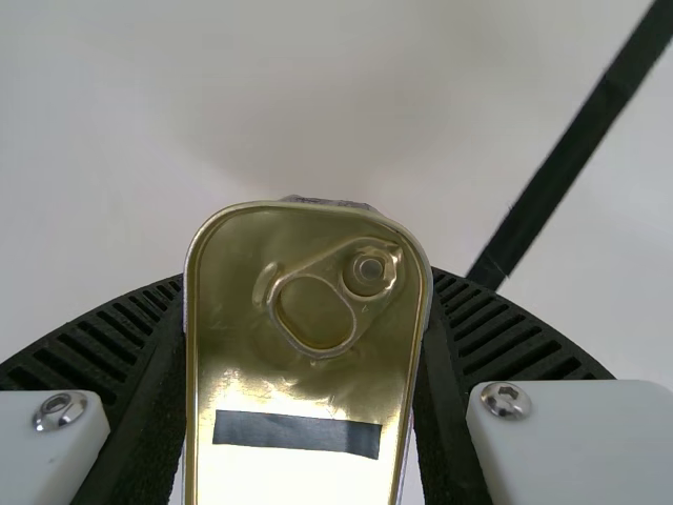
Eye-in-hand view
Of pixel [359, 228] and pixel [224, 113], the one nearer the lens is pixel [359, 228].
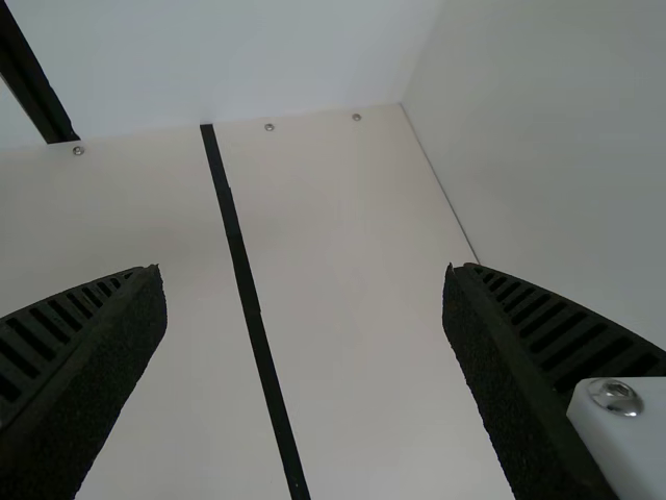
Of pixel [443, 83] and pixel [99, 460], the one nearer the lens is pixel [99, 460].
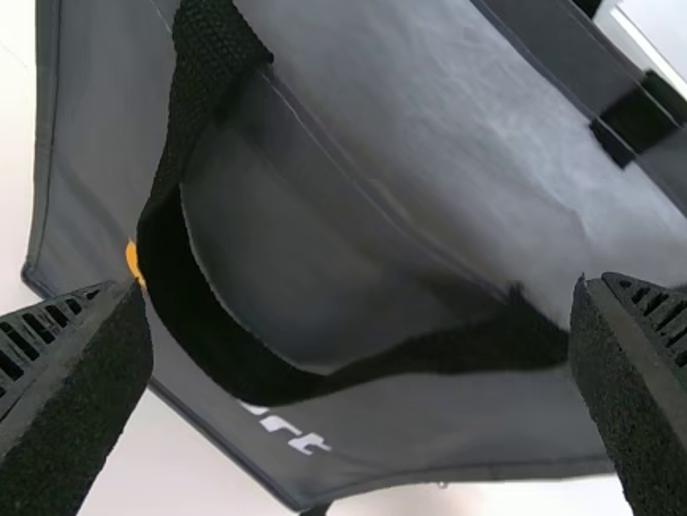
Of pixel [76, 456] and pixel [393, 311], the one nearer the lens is pixel [76, 456].
